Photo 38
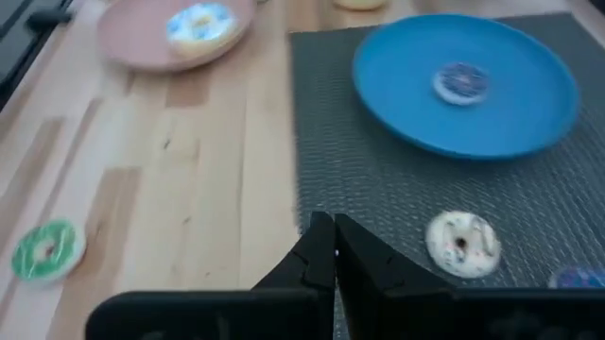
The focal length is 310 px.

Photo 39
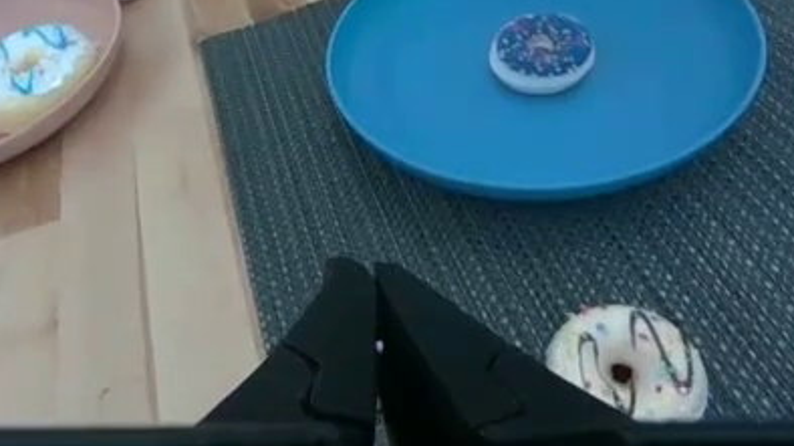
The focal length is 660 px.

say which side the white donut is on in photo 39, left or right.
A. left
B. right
A. left
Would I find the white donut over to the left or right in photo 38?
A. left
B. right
B. right
